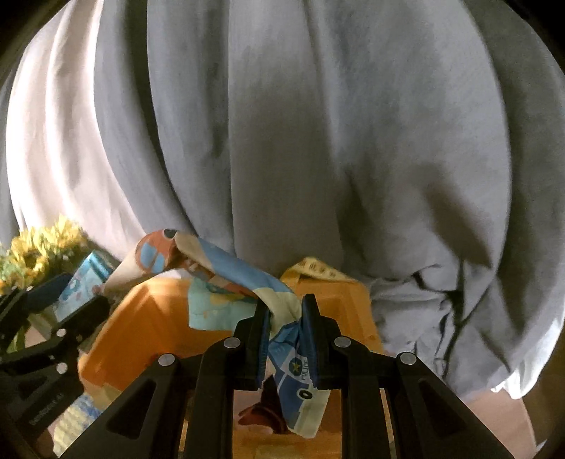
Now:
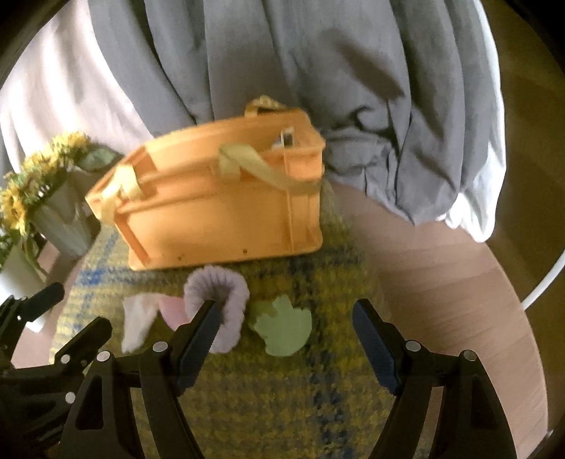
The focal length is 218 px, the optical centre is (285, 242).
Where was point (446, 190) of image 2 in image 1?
[502, 373]
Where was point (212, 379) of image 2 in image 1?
out of view
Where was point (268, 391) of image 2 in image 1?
out of view
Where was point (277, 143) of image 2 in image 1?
hidden
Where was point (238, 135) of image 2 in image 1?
hidden
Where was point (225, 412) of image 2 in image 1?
out of view
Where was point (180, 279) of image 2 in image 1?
out of view
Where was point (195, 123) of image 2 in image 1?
hidden
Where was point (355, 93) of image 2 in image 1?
[427, 248]
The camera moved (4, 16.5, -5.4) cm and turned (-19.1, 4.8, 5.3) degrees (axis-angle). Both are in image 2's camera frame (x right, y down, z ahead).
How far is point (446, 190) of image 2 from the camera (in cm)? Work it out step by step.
Match in image 1: (502, 373)
Lens distortion: too large to triangulate
Depth by eye ≈ 25.0 cm
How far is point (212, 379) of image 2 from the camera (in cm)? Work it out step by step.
Match in image 1: out of view, so can't triangulate
Depth by eye ≈ 17.3 cm
